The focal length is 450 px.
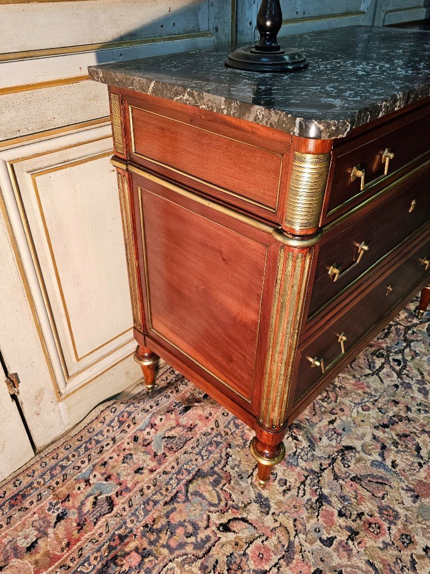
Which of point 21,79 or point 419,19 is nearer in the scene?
point 21,79

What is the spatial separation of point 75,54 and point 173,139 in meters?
0.38

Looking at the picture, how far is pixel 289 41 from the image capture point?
1.59 m

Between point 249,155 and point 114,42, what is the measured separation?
0.64 m

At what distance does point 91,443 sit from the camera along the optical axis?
1650 millimetres

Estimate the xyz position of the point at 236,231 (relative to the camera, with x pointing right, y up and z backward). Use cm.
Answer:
(5, 14, -110)

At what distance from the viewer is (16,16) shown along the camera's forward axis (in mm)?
1075

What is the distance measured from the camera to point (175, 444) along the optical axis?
1.65 metres

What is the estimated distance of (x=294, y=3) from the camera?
179 cm

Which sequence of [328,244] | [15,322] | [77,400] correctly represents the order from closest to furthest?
[328,244]
[15,322]
[77,400]

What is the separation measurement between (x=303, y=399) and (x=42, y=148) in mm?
1062

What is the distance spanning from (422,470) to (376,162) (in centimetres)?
113

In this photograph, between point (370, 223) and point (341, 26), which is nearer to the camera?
point (370, 223)

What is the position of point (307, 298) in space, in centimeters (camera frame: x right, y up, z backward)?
(23, -3, -110)

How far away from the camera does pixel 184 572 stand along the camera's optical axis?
4.27 ft

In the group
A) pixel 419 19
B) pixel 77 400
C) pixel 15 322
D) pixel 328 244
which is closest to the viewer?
pixel 328 244

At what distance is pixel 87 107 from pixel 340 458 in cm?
145

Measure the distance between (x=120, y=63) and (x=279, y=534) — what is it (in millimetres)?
1471

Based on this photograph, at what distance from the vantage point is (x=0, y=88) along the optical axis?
1.11 metres

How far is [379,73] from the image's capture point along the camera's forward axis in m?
1.13

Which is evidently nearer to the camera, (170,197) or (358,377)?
(170,197)

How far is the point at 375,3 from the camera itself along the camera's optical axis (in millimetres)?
2295

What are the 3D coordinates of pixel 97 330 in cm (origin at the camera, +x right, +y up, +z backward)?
(-44, -16, -167)
